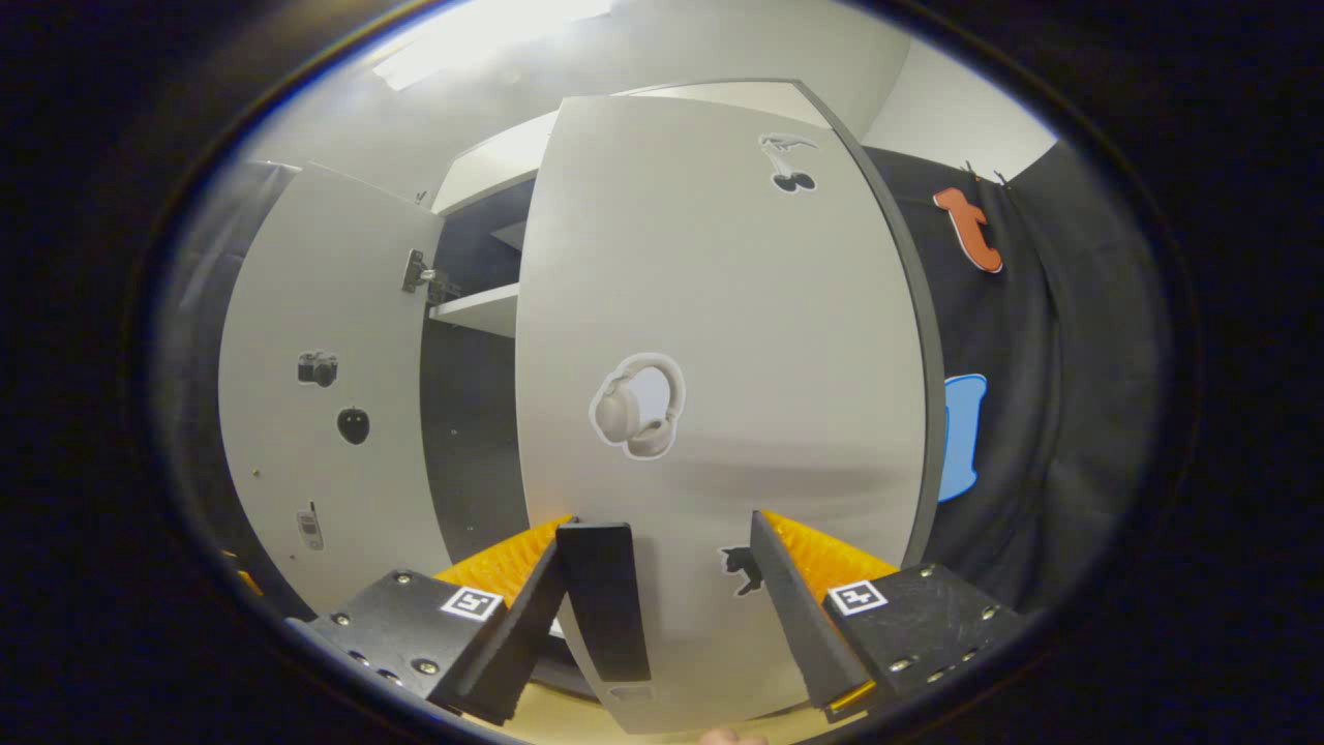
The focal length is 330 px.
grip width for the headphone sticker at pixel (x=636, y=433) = 1.9 in.
